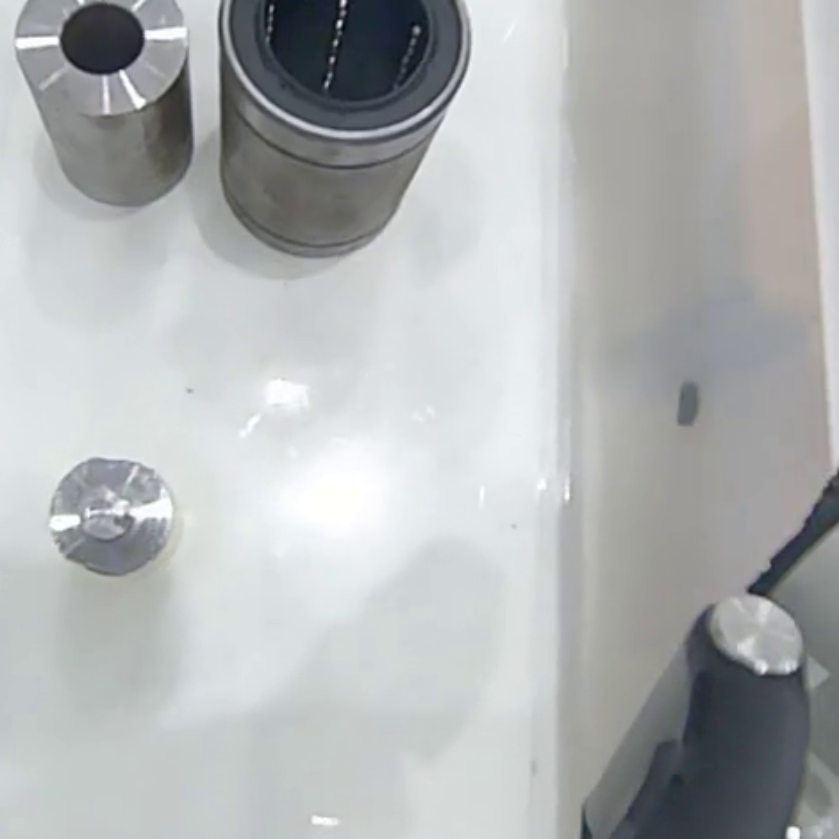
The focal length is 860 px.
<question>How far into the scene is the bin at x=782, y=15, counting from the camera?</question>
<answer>0.160 metres</answer>
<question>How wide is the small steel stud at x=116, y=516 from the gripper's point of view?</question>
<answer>0.025 metres</answer>
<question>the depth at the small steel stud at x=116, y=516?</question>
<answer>0.175 metres</answer>
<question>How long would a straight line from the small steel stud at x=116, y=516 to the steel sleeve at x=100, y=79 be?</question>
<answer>0.095 metres</answer>
